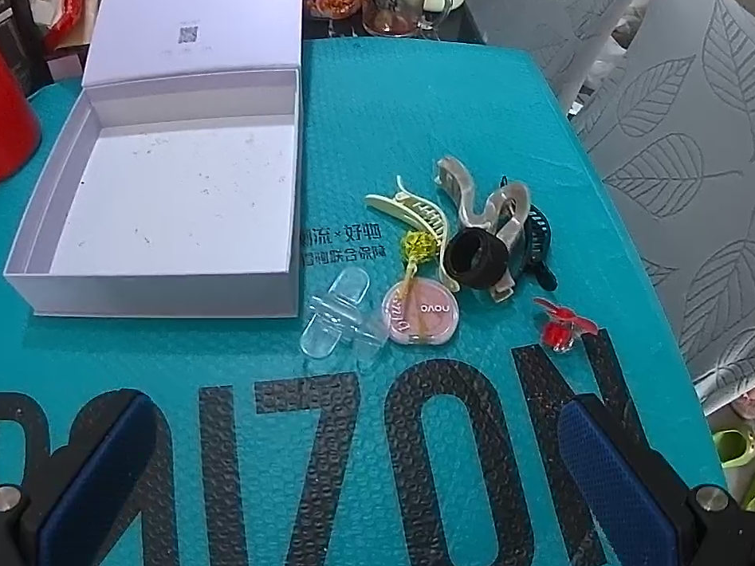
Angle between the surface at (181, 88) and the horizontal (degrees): 86°
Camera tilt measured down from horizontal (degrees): 58°
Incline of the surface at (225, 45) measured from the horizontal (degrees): 27°
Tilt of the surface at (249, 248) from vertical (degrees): 89°
